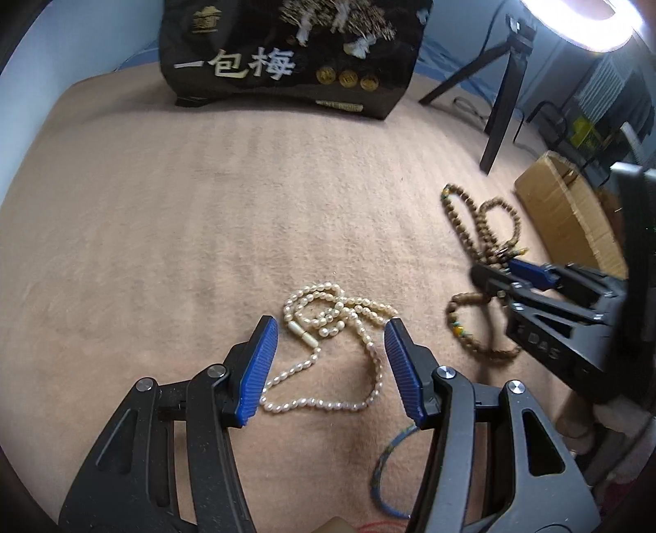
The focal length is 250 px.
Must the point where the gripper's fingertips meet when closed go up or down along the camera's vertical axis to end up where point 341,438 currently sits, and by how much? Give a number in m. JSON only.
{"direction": "down", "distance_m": 0.056}

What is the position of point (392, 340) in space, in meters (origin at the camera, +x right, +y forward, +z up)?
(0.028, 0.103, -0.036)

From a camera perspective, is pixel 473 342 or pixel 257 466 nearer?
pixel 257 466

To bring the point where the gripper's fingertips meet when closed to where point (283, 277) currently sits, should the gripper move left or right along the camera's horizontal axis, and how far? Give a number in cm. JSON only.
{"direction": "left", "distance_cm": 2.5}

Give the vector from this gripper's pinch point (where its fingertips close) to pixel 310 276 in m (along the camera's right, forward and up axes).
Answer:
(-0.010, 0.009, 0.025)

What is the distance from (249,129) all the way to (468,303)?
0.216 meters

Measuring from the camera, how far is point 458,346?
138 mm

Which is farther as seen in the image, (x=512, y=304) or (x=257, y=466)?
(x=512, y=304)

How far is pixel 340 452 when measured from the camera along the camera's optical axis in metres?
0.100

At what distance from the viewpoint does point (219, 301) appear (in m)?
0.122

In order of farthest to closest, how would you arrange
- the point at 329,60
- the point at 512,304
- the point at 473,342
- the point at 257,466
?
the point at 329,60 > the point at 473,342 > the point at 512,304 > the point at 257,466

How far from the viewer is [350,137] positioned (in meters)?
0.203

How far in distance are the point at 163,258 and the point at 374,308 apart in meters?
0.126

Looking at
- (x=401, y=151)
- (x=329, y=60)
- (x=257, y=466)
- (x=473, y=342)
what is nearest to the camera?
(x=257, y=466)

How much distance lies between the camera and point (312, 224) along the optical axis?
0.155 meters

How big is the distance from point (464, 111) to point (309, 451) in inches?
17.96

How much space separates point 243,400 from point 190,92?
25.7cm

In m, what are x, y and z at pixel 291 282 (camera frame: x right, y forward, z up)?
(-0.020, 0.136, -0.013)

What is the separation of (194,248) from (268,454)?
0.119m

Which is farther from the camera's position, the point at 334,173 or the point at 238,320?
the point at 334,173

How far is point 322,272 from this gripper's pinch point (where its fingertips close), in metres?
0.030

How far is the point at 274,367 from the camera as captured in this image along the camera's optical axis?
115mm

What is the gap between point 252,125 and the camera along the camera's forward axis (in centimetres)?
18.7

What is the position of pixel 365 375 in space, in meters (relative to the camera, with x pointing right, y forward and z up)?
(0.019, 0.121, -0.061)

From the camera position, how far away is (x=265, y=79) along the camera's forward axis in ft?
0.578

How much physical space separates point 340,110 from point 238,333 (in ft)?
0.730

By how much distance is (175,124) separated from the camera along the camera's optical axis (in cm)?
17.3
